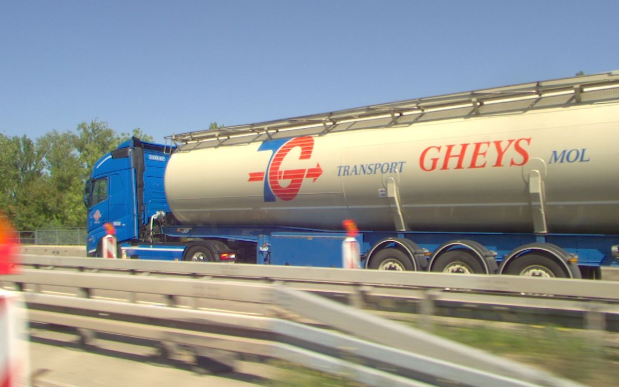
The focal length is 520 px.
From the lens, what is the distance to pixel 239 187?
12512mm

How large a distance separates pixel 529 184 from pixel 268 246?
24.0 ft

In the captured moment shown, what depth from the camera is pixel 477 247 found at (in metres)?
9.70

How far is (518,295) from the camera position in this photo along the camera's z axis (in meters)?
5.70

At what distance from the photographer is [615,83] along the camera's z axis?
8.57 m

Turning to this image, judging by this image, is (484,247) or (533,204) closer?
(533,204)

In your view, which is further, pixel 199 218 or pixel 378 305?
pixel 199 218

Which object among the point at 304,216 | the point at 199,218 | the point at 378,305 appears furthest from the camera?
the point at 199,218

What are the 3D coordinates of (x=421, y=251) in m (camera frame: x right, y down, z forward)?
(2.09, 1.05, 9.82)

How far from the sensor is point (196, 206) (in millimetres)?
13645

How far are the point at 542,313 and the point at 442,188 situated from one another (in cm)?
435

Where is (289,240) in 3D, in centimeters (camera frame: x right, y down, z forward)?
(-46, 101, 1160)

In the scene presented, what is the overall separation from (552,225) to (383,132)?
3.50 m

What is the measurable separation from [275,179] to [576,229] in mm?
6074

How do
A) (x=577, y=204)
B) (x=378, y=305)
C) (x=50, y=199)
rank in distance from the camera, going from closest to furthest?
(x=378, y=305), (x=577, y=204), (x=50, y=199)

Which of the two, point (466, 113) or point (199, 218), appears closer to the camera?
point (466, 113)

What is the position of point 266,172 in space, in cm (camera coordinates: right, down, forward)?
(-100, -45, 1200)

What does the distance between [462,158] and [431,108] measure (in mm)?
1410

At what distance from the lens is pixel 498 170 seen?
29.7 feet

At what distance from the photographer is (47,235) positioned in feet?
128

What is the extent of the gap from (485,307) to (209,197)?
28.5 feet

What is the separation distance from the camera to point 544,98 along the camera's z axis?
362 inches

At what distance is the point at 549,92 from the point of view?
30.0ft
